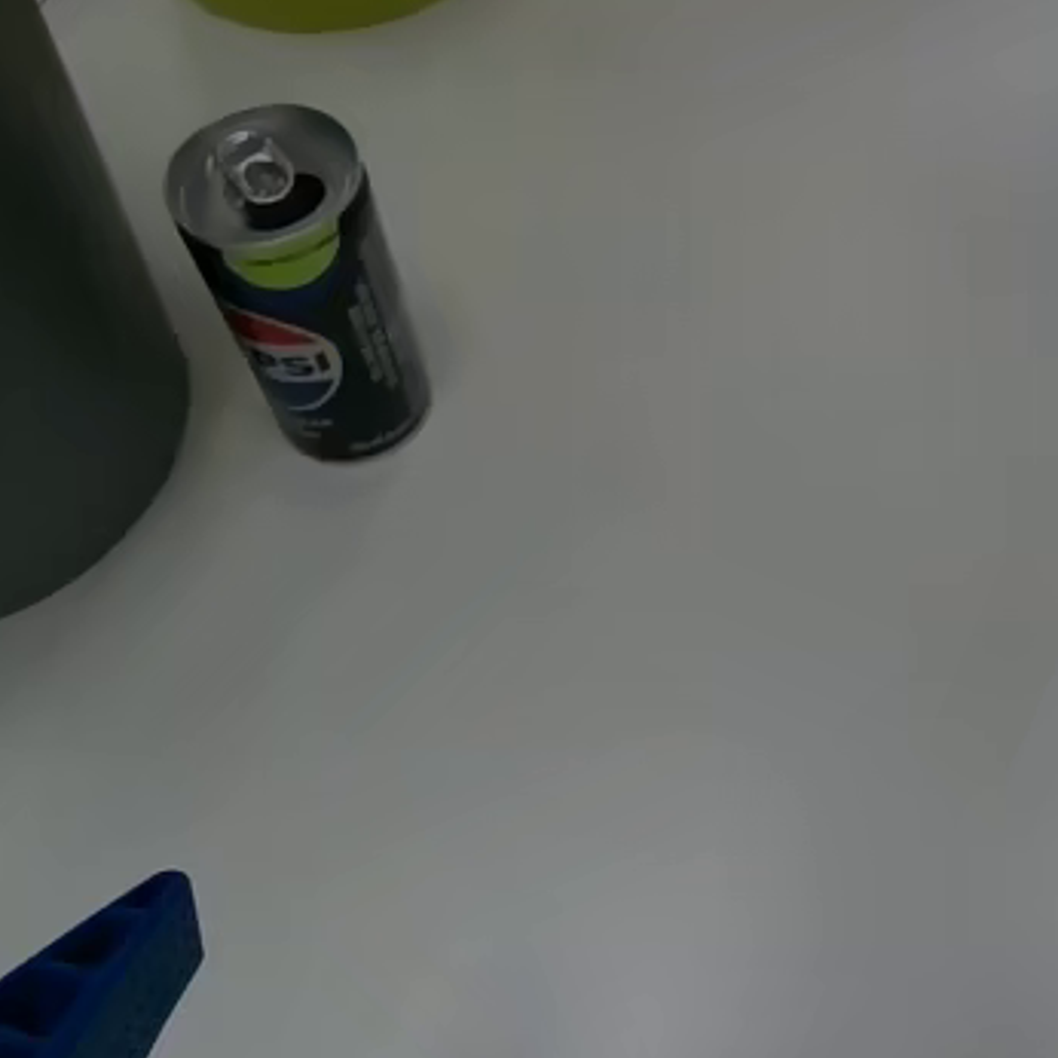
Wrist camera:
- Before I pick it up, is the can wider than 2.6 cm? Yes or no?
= Yes
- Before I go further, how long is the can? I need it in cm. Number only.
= 11.2
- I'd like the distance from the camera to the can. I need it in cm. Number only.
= 30.9
